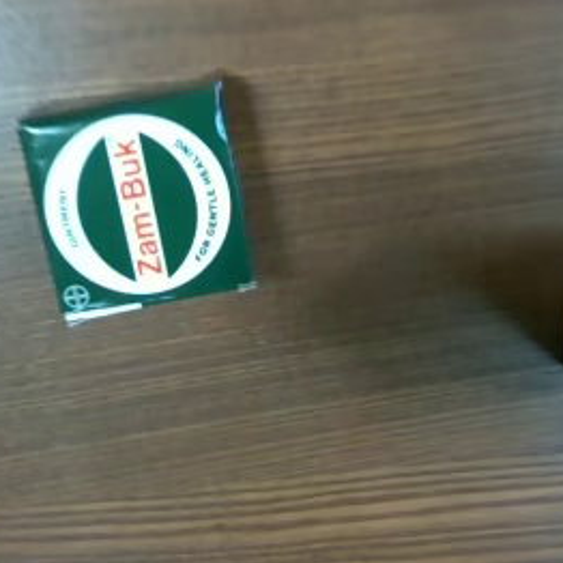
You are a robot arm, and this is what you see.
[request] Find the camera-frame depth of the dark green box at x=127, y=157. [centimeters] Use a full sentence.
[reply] The depth of the dark green box at x=127, y=157 is 20.8cm.
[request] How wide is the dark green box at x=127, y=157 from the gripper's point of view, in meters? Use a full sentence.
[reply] To grasp the dark green box at x=127, y=157, the gripper must open about 0.061m.
